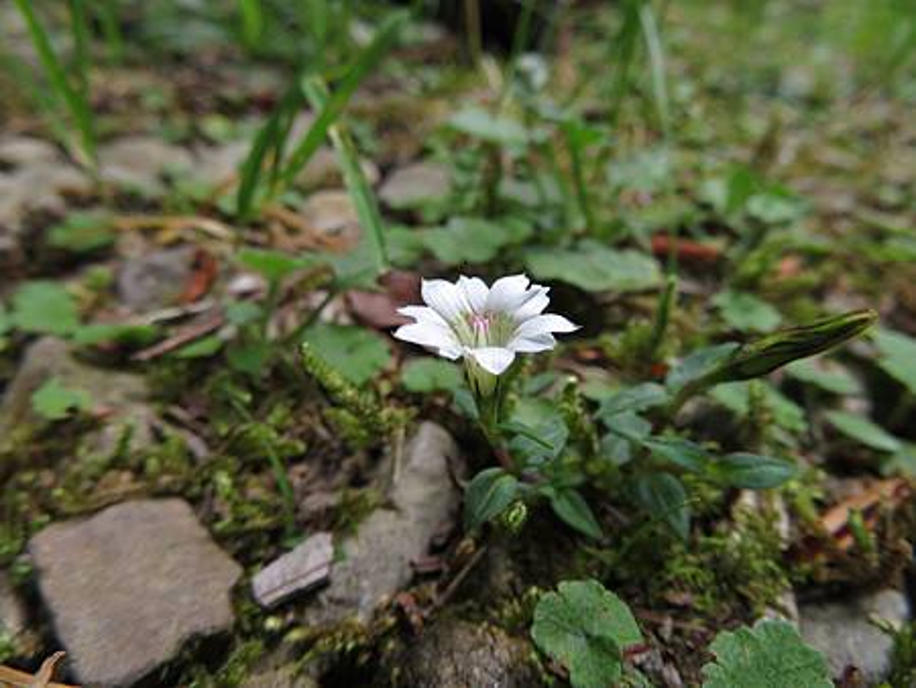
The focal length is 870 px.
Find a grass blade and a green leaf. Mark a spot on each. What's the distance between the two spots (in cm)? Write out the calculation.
Grass blade: at (353, 178), depth ≈ 11.5 cm
Green leaf: at (595, 267), depth ≈ 12.1 cm
Gap in the image plane ≈ 3.5 cm
Depth gap = 12.1 - 11.5 = 0.6 cm
Total distance = sqrt(gap in the image plane^2 + depth gap^2) = sqrt(3.5^2 + 0.6^2) = 3.6 cm
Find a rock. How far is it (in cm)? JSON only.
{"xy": [393, 532], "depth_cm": 9.5}
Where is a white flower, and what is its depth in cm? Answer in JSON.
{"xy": [483, 322], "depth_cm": 8.7}
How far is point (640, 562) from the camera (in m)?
0.094
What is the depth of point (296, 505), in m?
0.099
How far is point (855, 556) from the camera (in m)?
0.099
